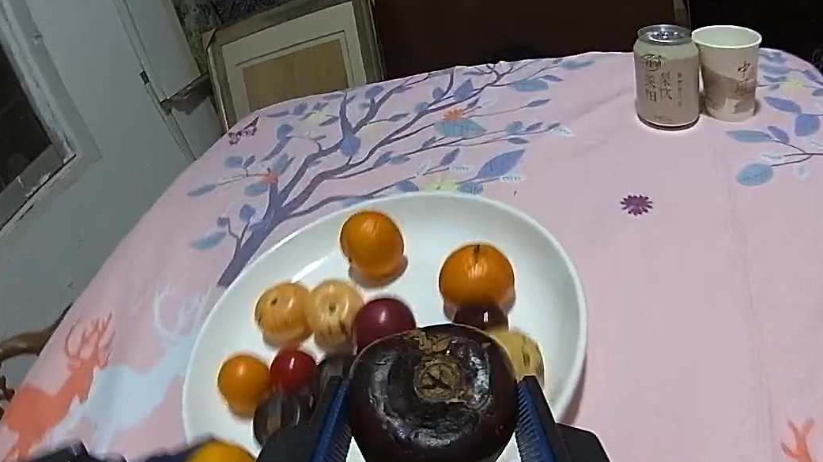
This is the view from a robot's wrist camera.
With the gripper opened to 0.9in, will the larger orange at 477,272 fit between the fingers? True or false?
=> False.
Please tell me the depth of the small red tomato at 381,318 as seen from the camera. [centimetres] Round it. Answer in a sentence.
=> The small red tomato at 381,318 lies at roughly 27cm from the camera.
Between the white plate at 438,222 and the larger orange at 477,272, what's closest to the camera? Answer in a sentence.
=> Measured from the camera, the closer of the white plate at 438,222 and the larger orange at 477,272 is the larger orange.
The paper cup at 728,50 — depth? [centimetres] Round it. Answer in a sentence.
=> The paper cup at 728,50 sits 35cm from the camera.
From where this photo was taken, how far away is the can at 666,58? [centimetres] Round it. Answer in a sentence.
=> The camera sees the can at 666,58 at a depth of 37cm.
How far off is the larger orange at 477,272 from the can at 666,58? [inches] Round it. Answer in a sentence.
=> The vector from the can at 666,58 to the larger orange at 477,272 has a length of 11in.
